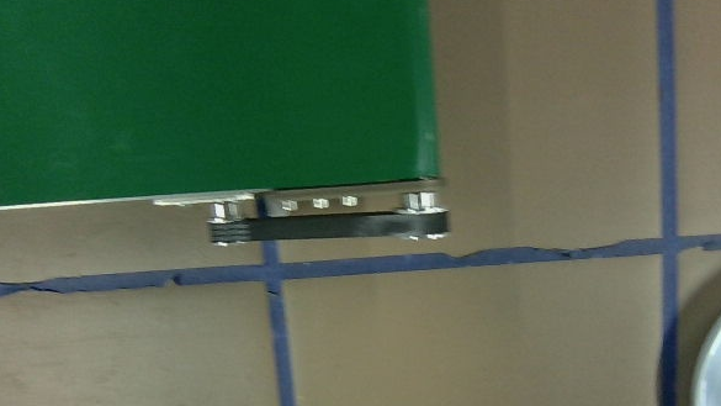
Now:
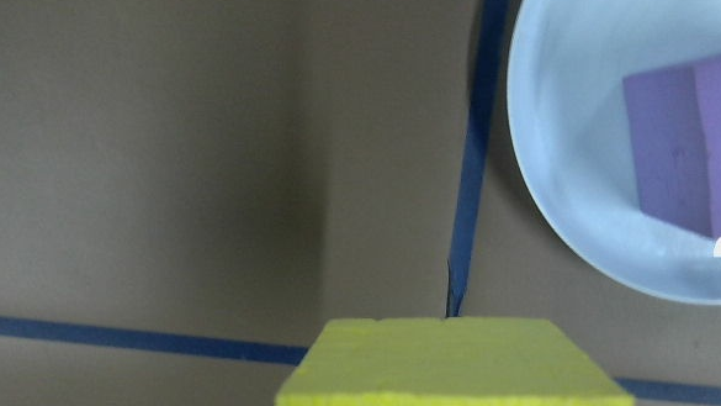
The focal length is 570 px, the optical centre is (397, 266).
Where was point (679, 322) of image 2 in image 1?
out of view
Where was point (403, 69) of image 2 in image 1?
out of view
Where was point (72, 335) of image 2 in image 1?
out of view
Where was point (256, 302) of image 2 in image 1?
out of view
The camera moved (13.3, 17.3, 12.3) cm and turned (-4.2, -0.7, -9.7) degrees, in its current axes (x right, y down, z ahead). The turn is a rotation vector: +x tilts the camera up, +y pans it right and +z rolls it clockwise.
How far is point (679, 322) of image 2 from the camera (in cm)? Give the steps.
Same point in image 1: out of view, so can't triangulate
Estimated depth ≈ 27.3 cm
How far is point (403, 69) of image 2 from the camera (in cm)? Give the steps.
Same point in image 1: out of view, so can't triangulate
Estimated depth ≈ 24.6 cm
